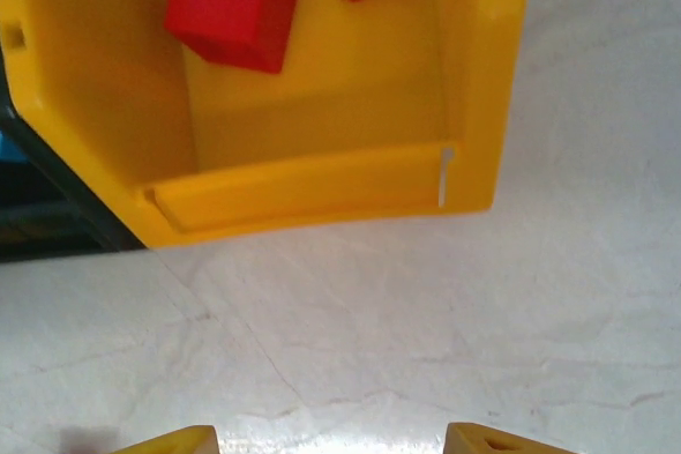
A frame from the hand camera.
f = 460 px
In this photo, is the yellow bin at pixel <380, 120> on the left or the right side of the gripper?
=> right
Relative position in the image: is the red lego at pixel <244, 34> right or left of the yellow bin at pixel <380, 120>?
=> left
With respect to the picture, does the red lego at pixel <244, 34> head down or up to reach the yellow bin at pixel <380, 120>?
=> down
